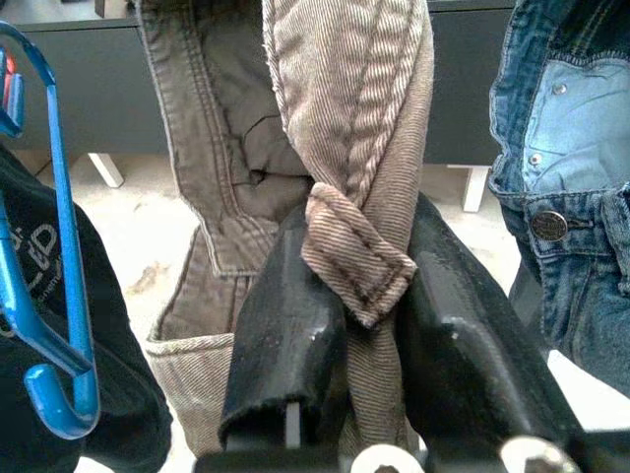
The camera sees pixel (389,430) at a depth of 2.5 in.
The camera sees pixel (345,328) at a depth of 2.3 in.
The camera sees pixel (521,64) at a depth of 10.9 in.
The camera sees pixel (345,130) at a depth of 2.8 in.
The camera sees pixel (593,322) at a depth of 8.6 in.
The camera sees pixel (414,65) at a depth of 2.8 in.
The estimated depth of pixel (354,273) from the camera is 2.4 in.
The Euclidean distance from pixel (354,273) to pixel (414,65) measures 1.6 in.
